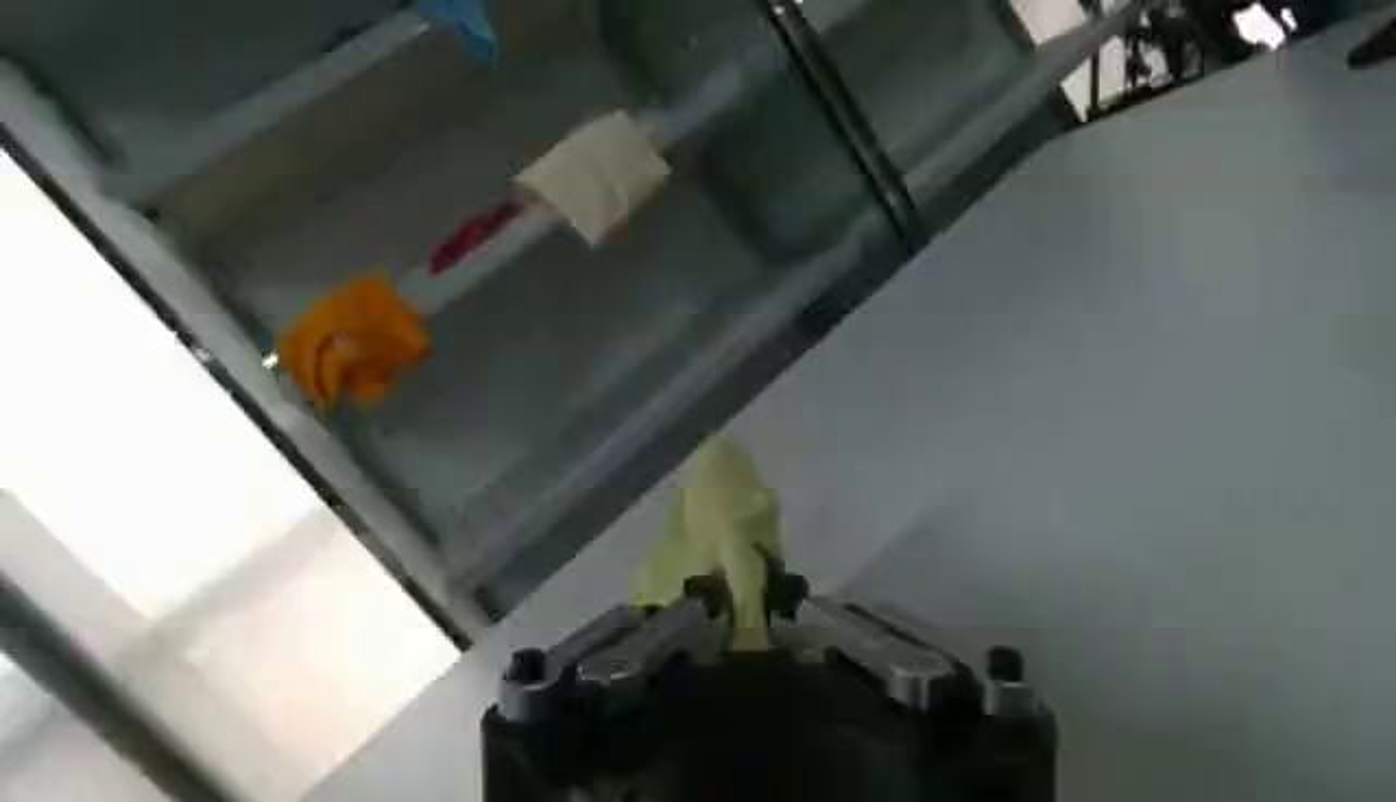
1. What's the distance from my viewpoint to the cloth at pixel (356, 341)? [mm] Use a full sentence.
In camera coordinates, the cloth at pixel (356, 341) has a depth of 1014 mm.
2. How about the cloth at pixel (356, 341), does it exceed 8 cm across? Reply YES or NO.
YES
